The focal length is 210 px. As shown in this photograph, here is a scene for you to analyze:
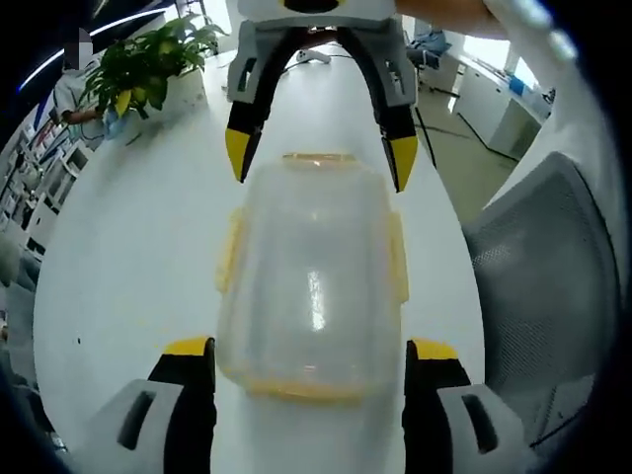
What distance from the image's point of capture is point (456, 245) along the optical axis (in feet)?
0.67

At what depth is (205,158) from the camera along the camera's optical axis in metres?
0.29

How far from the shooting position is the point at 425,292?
0.18 metres

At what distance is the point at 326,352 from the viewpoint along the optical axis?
165 mm

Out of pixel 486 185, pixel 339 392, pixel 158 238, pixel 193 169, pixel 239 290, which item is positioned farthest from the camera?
pixel 486 185

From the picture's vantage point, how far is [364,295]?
184mm

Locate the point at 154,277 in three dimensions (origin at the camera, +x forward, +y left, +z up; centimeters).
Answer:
(19.9, 19.5, -4.1)

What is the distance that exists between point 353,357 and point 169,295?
20.3cm

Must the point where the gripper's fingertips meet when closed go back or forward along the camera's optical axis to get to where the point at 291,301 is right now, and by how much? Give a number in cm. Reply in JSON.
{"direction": "forward", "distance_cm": 6.2}

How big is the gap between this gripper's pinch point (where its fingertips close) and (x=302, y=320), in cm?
5.6

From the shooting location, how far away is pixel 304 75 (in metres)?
0.45

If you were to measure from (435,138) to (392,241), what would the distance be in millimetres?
2056

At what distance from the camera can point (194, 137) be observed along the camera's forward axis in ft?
1.07

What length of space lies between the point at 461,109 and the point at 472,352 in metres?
3.08

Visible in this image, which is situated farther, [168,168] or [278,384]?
[168,168]

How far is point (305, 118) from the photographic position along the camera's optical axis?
0.32m

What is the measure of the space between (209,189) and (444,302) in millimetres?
316

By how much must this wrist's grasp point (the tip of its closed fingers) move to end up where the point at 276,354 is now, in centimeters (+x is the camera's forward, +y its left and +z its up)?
(4.0, 3.0, -4.6)

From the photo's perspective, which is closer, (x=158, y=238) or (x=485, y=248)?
(x=485, y=248)

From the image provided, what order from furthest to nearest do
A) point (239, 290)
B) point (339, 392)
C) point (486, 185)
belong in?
point (486, 185)
point (239, 290)
point (339, 392)

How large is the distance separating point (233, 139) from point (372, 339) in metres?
0.20

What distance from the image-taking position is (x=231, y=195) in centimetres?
24.6

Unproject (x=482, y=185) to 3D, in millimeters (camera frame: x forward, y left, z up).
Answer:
(1337, -1483, 525)

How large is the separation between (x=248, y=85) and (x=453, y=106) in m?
3.42

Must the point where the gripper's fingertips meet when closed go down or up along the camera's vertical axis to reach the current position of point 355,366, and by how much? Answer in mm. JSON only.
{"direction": "down", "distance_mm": 55}

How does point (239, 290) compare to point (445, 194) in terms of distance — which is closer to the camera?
point (239, 290)

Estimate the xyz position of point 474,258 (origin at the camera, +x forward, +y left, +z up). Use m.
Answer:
(0.209, -0.205, -0.017)
